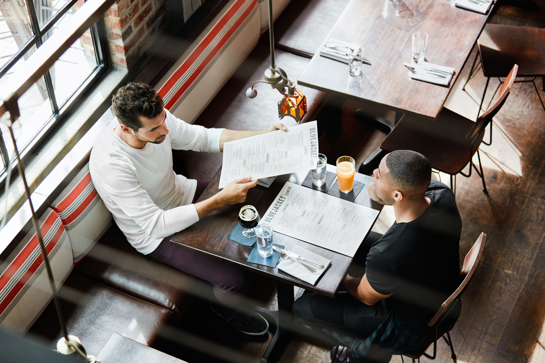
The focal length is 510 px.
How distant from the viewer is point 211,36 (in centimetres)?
316

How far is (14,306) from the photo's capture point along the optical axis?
86.4 inches

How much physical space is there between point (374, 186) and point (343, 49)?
46.9 inches

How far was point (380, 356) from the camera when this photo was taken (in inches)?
89.1

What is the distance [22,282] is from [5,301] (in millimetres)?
101

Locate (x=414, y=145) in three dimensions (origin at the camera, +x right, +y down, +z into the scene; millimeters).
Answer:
(846, -217, 3043)

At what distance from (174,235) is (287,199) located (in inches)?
20.9

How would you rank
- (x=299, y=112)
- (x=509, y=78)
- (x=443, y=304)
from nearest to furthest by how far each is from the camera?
(x=443, y=304)
(x=299, y=112)
(x=509, y=78)

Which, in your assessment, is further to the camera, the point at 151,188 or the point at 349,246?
the point at 151,188

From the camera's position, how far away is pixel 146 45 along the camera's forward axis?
121 inches

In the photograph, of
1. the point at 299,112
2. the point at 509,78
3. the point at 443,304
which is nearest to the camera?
the point at 443,304

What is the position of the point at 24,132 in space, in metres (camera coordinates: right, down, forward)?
(-1.23, -0.24, 2.53)

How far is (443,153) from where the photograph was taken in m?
2.98

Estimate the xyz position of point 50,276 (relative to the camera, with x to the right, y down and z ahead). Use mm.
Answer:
(-373, 160, 860)

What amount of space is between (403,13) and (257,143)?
1549mm

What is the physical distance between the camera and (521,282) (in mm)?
2902

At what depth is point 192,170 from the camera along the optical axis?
2.94m

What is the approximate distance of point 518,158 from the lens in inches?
137

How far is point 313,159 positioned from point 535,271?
162 centimetres

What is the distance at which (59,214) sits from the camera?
234 centimetres

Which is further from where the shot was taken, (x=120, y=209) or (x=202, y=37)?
(x=202, y=37)

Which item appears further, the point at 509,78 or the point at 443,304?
the point at 509,78

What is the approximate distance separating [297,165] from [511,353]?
4.97 feet
